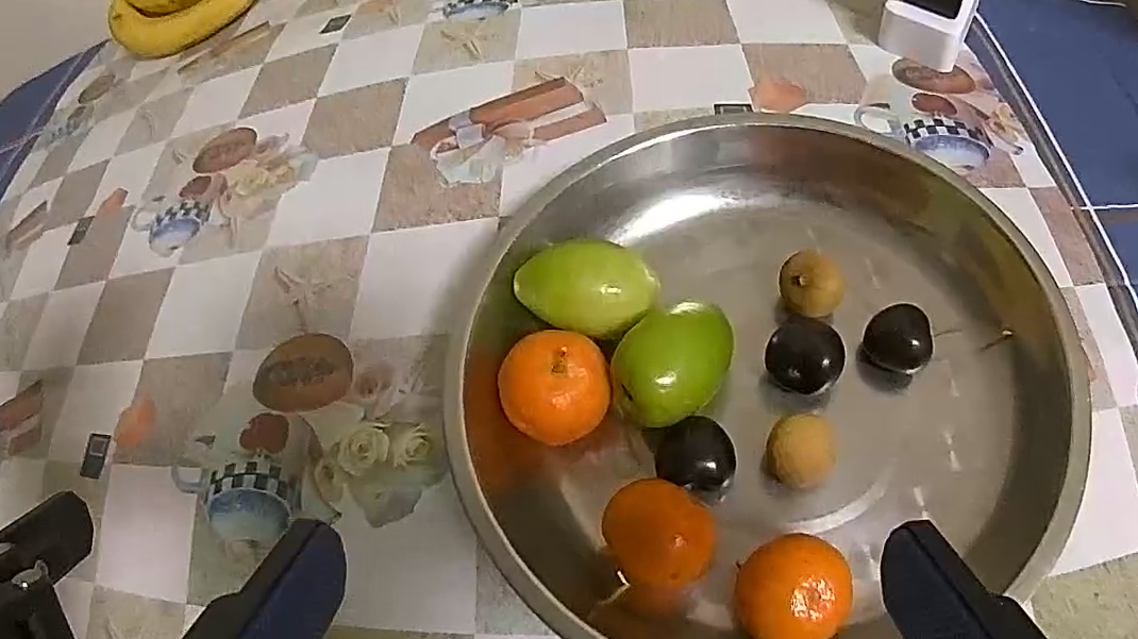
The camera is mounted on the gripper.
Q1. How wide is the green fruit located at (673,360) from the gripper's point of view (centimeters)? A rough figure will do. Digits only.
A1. 5

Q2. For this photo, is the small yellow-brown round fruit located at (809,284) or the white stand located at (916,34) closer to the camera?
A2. small yellow-brown round fruit

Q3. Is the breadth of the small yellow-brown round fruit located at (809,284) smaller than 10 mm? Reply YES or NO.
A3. NO

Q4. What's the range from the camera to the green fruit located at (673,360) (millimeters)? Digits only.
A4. 214

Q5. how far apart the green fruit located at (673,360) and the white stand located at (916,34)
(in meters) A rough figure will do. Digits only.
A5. 0.27

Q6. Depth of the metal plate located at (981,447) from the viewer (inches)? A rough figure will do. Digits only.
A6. 9

